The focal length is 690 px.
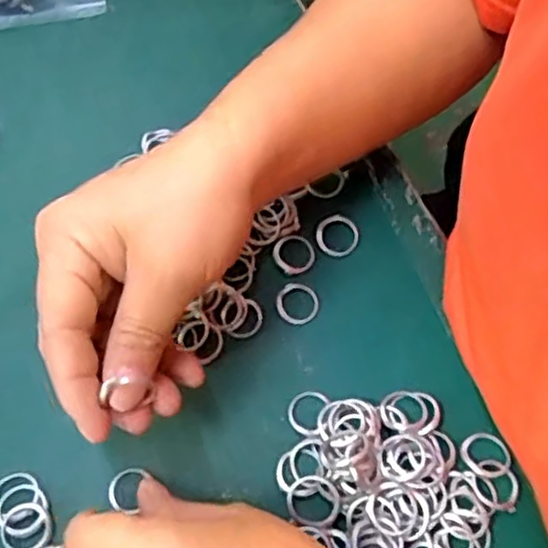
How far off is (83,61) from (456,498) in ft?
1.067

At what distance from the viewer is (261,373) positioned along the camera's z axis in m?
0.333

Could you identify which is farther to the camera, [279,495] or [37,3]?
[37,3]

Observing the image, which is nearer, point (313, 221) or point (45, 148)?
point (313, 221)

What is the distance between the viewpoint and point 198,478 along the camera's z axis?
31.4cm

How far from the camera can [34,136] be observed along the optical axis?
0.401m

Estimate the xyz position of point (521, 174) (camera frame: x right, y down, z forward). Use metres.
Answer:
(0.090, -0.036, 0.249)

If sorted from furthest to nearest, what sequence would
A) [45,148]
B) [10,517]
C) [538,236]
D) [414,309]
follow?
[45,148] > [414,309] > [10,517] > [538,236]

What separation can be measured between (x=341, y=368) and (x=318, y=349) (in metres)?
0.015

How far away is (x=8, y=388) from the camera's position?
33.3cm

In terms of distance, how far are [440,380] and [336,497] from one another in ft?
0.243

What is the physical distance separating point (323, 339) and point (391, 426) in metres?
0.054

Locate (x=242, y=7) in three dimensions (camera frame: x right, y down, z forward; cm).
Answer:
(-2.1, -17.3, 43.9)

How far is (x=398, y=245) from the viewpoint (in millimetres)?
358

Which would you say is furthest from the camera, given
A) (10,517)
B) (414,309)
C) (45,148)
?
(45,148)

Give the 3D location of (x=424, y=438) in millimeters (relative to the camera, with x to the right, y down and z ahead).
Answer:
(67, 73, 310)

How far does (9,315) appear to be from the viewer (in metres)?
0.348

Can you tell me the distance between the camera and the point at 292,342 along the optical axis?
0.339m

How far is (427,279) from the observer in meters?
0.349

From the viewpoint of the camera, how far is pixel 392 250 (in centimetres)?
35.7

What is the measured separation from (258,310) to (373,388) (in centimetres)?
6.8

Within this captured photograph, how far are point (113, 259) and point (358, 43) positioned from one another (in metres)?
0.139

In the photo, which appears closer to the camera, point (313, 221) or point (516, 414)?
point (516, 414)
